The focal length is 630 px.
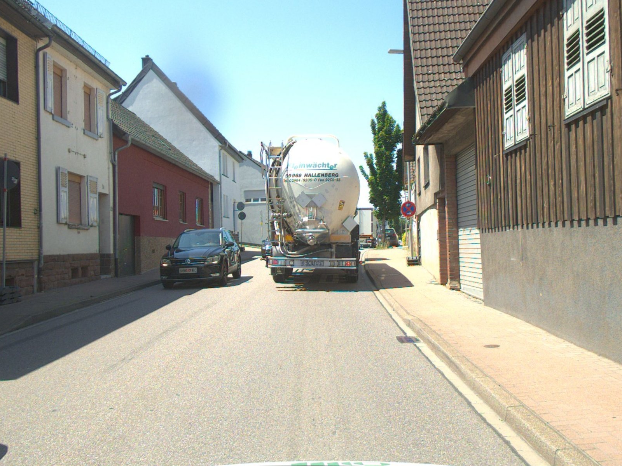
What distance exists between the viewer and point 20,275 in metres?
14.4

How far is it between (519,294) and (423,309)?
7.86 feet

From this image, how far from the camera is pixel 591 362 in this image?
6.27 m

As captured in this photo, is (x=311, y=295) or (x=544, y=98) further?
(x=311, y=295)

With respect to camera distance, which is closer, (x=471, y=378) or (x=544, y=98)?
(x=471, y=378)

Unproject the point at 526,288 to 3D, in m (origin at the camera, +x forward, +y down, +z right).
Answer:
(9.15, 0.77, 3.13)

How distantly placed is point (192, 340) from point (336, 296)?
6.26m

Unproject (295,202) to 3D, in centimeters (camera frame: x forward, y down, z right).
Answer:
(1575, -73, -39)

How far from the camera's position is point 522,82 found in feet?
29.4

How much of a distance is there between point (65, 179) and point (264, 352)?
11337 mm

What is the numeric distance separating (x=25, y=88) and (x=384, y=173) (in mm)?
32063

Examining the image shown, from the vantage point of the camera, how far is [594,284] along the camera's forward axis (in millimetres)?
6794

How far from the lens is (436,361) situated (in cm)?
734

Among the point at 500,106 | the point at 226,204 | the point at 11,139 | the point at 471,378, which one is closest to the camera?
the point at 471,378

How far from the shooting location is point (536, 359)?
6.61m

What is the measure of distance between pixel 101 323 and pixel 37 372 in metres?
3.94

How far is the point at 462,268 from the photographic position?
15.3m

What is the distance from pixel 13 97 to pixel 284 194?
6.69m

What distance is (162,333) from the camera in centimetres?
935

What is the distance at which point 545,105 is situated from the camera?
8.02 m

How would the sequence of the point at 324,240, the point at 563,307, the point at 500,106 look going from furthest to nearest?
1. the point at 324,240
2. the point at 500,106
3. the point at 563,307

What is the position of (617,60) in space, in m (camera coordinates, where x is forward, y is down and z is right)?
(6.04, -1.58, 2.94)

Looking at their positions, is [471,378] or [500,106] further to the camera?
[500,106]
